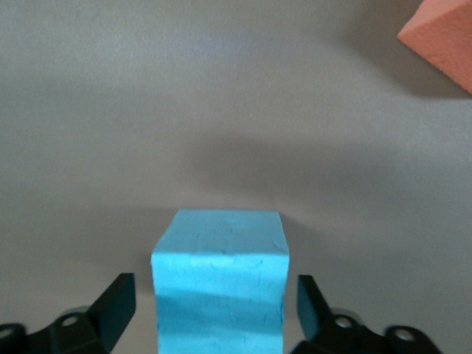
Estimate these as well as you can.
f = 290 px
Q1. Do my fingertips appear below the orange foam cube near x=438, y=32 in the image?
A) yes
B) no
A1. A

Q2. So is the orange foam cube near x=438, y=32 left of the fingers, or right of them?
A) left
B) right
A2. B

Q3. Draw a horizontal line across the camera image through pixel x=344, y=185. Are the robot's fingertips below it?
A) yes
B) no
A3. A

